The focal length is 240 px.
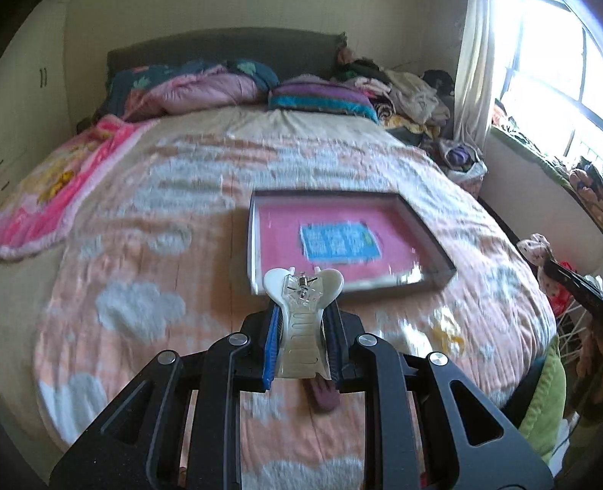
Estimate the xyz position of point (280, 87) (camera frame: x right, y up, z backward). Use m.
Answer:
(-0.110, 0.841, -1.049)

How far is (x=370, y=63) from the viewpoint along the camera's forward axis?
4.933 ft

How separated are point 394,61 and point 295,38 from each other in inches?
38.89

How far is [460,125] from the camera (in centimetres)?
137.1

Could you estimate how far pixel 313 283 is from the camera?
11.5 centimetres

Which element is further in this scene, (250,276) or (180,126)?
(180,126)

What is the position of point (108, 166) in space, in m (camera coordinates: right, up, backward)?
(-0.604, 0.241, -0.516)

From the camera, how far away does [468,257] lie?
38.1 cm

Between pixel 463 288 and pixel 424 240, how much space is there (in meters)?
0.112

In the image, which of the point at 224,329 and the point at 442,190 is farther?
the point at 442,190

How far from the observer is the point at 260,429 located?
0.176 meters

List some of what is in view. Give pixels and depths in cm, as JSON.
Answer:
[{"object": "dark-rimmed pink-lined tray", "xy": [432, 242], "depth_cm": 36.0}]

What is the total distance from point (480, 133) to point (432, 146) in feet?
1.576

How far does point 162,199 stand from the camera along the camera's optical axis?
0.414 m

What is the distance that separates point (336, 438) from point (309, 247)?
0.267 meters

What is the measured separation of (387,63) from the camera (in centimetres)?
164.5

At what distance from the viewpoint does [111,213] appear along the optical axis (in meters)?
0.369

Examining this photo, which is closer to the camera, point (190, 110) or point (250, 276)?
point (250, 276)
